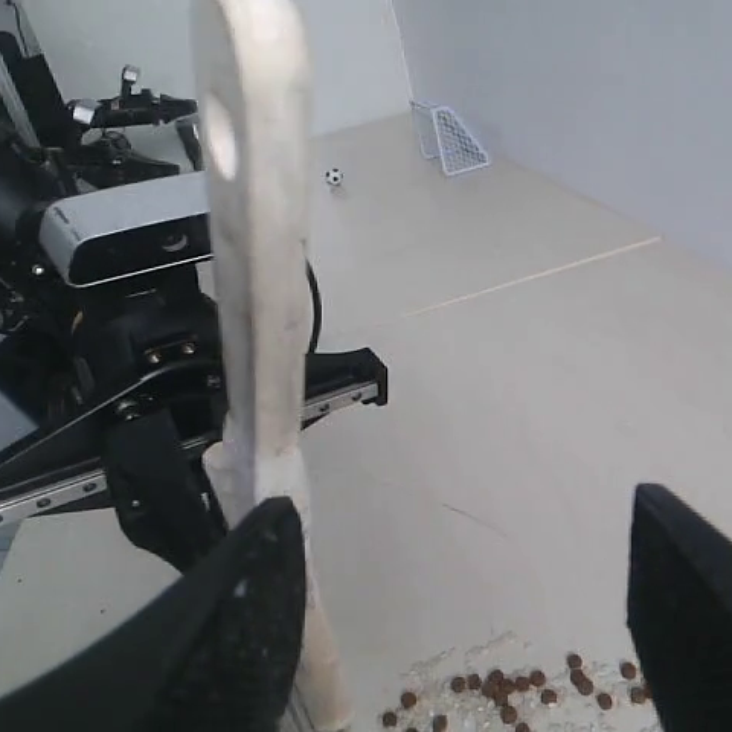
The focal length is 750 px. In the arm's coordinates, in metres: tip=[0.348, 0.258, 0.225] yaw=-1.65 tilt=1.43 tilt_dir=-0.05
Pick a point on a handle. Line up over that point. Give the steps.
Handle: at (255, 231)
Spot straight below the gripper: below the image
Gap right in the image ≈ -0.021 m
Gap up in the image ≈ 0.019 m
Image right, in the arm's axes = (cos(yaw), sin(yaw)) = (cos(-1.65), sin(-1.65)) = (-0.079, -0.997)
Image up, in the arm's axes = (-sin(yaw), cos(yaw)) = (0.997, -0.079)
Move = gap right × image right + gap up × image up = -0.021 × (-0.079, -0.997) + 0.019 × (0.997, -0.079) = (0.021, 0.019) m
Target = tip + move = (0.348, 0.258) + (0.021, 0.019) = (0.369, 0.277) m
Length of the move = √(0.021² + 0.019²) = 0.028 m
Lined up before the move (within 0.02 m)? 0.028 ≥ 0.02, so no
